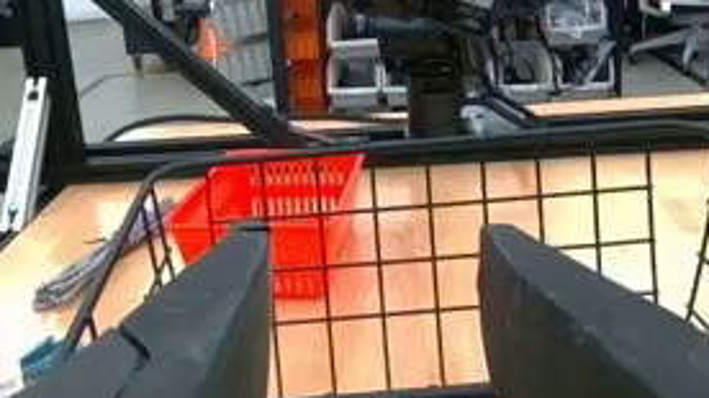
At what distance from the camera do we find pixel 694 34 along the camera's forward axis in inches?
160.97

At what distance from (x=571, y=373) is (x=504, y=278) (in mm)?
17

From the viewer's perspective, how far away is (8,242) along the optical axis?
0.662 metres

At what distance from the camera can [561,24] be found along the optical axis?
226.6 centimetres

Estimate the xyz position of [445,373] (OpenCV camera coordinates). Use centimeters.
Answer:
(4.7, 9.1, 45.9)

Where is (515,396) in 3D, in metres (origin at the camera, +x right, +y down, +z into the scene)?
(0.017, 0.021, 0.095)

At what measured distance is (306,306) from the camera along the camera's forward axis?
21.17 inches

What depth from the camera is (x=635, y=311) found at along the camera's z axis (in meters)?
0.081

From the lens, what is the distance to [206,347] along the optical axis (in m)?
0.071

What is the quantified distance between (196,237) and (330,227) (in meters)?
0.087

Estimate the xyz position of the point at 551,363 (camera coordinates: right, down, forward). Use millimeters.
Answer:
(19, 16, 85)

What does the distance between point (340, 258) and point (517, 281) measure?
508mm

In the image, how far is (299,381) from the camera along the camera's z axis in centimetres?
46.1

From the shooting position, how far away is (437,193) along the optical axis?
702 millimetres

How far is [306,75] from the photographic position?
8.757ft

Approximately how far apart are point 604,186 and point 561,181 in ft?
0.119
